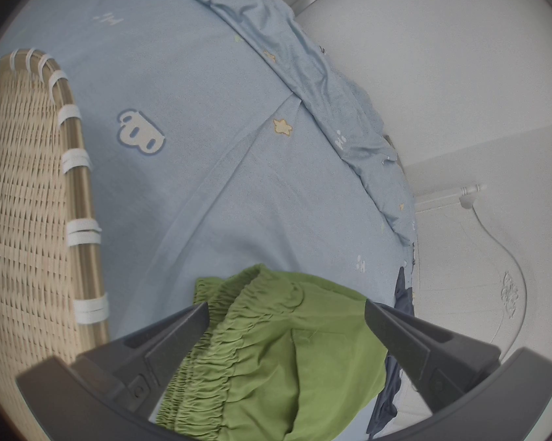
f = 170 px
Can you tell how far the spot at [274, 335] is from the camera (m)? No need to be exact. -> about 0.15 metres
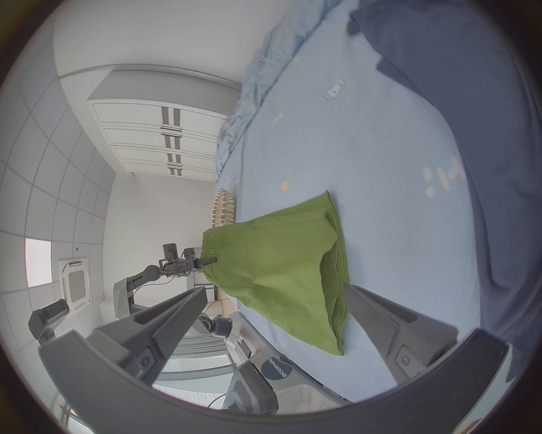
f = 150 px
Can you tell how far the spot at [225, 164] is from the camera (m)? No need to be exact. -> about 1.09 metres
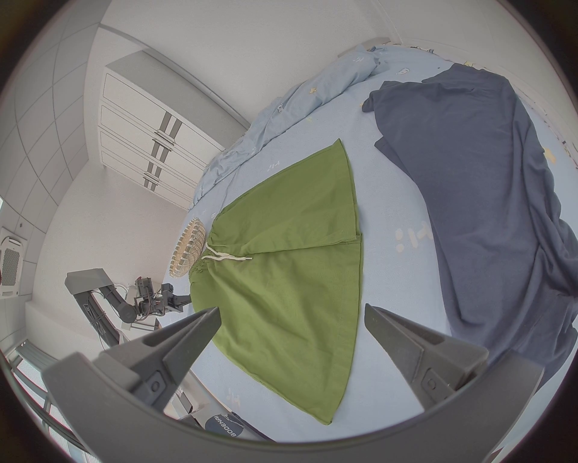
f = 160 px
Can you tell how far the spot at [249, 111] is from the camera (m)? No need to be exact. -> about 1.39 metres
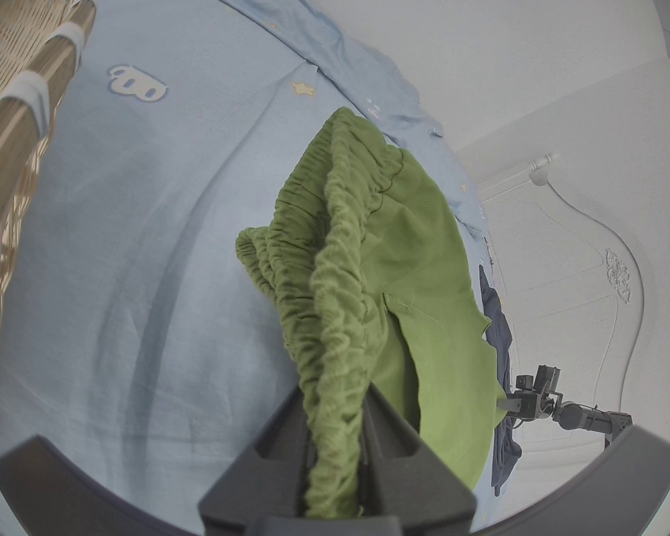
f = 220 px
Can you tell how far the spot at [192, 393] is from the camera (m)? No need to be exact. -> about 0.07 metres
